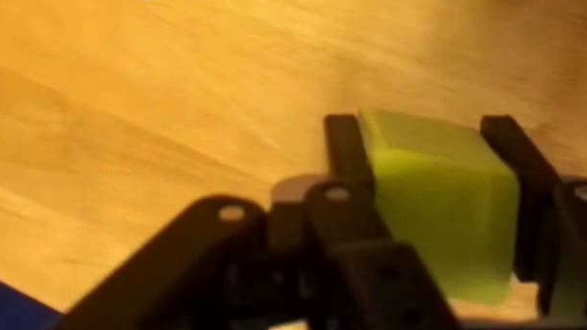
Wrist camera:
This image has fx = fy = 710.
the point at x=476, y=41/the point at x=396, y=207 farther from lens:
The point at x=476, y=41.
